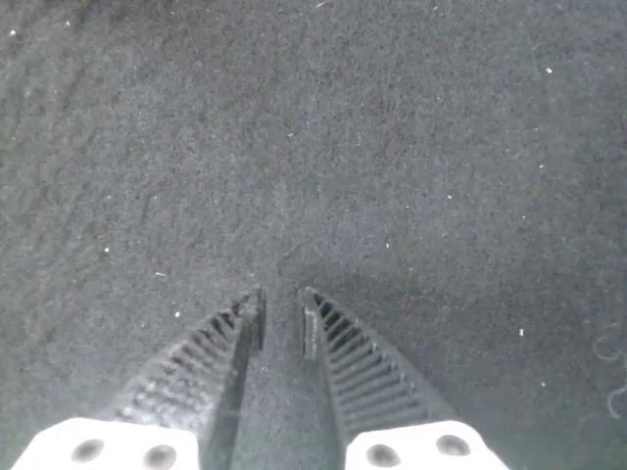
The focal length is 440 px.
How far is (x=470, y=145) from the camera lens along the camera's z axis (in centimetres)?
14.7

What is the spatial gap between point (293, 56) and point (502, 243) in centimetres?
9.4

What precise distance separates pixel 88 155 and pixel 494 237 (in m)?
0.144

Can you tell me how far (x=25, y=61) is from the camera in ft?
0.541

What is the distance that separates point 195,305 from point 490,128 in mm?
116

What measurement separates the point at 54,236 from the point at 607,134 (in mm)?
191

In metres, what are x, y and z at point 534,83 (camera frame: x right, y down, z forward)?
(0.074, -0.048, 0.145)

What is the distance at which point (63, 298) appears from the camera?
16.0 cm

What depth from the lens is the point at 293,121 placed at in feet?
0.504

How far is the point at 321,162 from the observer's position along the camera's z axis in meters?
0.152

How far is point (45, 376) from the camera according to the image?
6.30 inches

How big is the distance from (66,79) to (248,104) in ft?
0.225

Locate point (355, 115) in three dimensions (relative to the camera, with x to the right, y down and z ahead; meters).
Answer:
(0.016, -0.039, 0.151)

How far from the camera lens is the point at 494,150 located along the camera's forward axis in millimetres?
146

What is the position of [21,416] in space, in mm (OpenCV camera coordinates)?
(-104, 67, 161)

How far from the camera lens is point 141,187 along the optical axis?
0.520 feet

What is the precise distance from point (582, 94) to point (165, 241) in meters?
0.147

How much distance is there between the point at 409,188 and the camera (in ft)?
0.488
